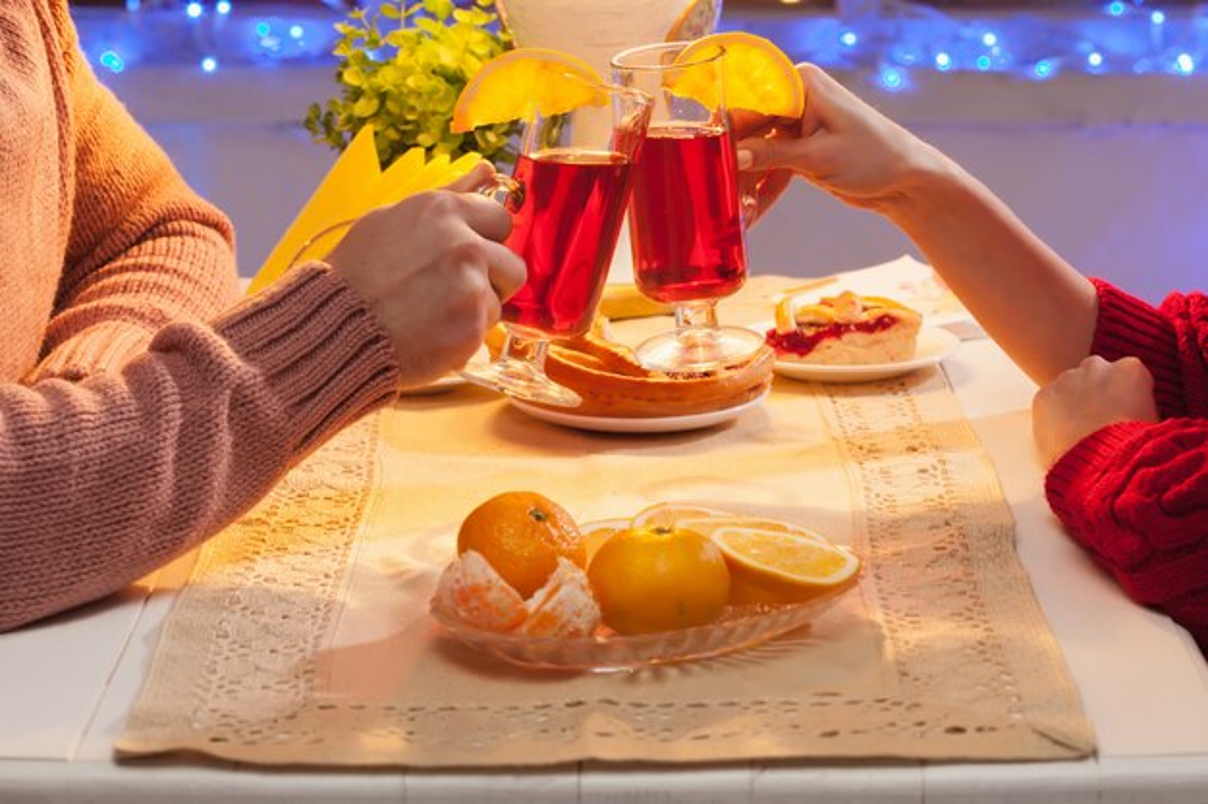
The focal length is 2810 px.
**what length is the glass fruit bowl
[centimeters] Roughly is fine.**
Around 18 cm

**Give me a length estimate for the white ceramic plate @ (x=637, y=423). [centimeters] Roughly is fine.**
Around 14 cm

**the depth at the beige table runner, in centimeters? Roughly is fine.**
Around 119 cm

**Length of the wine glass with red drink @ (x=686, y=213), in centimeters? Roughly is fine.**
Around 16 cm

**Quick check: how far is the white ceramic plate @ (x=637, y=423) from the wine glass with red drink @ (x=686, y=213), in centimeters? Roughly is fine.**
Around 18 cm

